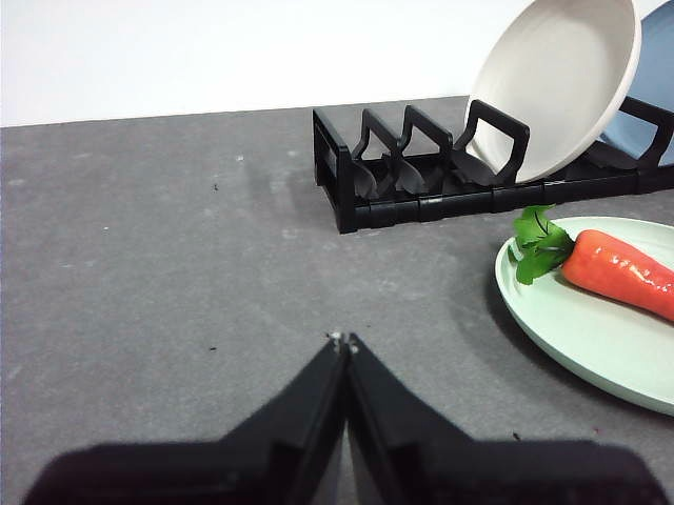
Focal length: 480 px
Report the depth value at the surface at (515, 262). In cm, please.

35.3

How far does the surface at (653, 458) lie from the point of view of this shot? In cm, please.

23.7

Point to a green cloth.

no green cloth in this image

